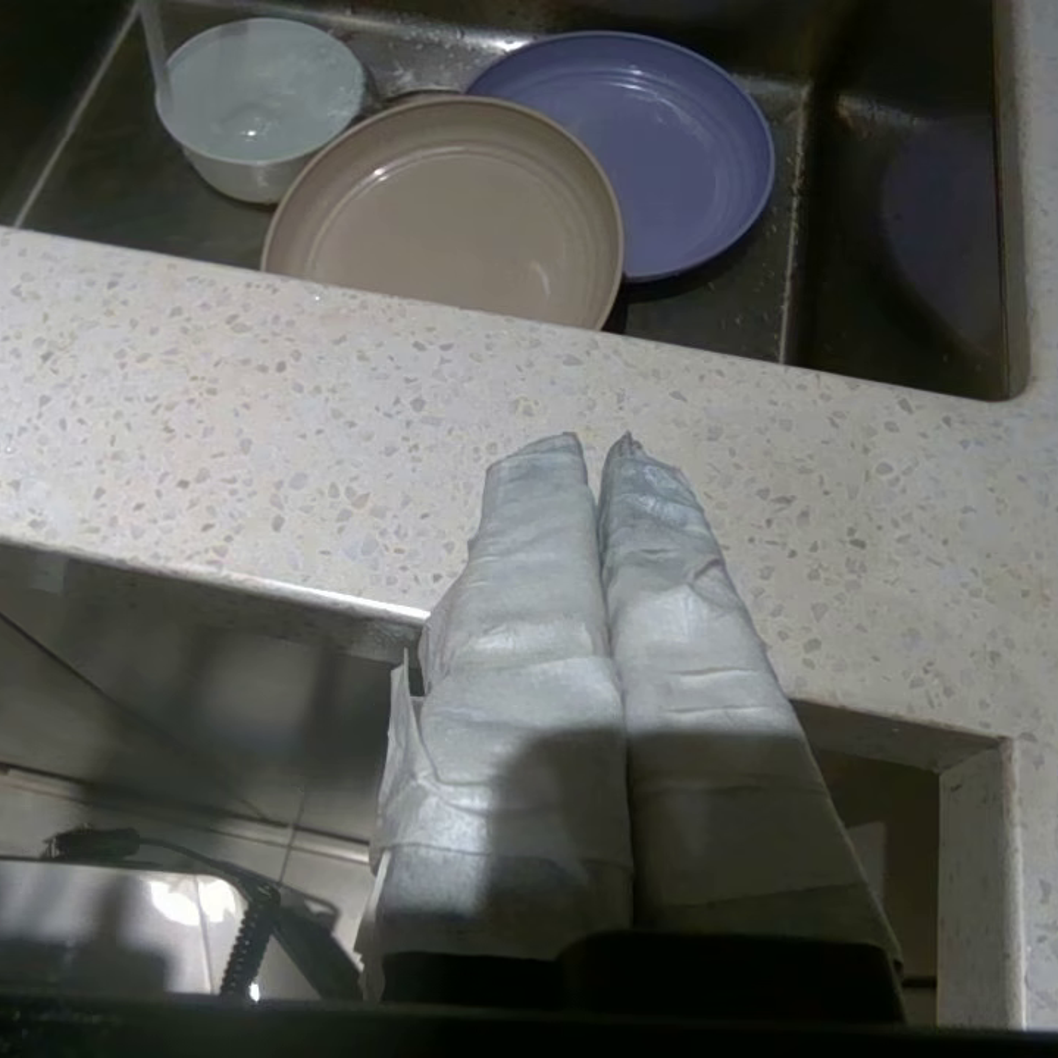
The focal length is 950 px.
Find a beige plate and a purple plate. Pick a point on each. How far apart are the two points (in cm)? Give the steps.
Beige plate: at (450, 207), depth ≈ 53.2 cm
Purple plate: at (639, 97), depth ≈ 60.6 cm
Gap in the image plane ≈ 15.2 cm
Depth gap = 60.6 − 53.2 = 7.4 cm
Distance = √(gap in the image plane² + depth gap²) = √(15.2² + 7.4²) = 16.9 cm
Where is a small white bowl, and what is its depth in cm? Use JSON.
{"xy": [266, 83], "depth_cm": 56.1}
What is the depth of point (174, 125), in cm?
54.1
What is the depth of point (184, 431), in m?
0.257
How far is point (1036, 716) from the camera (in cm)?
22.9
